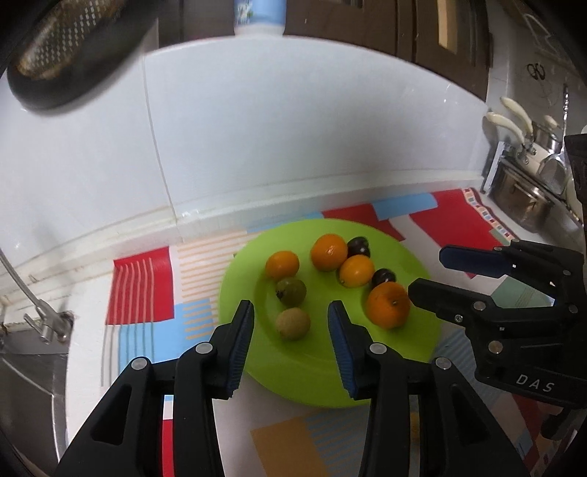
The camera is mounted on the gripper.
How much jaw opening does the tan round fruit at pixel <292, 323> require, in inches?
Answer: 1.1 inches
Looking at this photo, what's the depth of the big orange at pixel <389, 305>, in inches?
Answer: 6.7 inches
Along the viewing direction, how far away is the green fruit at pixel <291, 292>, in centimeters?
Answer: 19.7 centimeters
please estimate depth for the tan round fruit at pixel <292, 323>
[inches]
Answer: 6.8 inches
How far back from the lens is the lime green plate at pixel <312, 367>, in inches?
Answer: 6.3 inches
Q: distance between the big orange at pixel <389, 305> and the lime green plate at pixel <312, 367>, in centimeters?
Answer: 8.0 centimeters
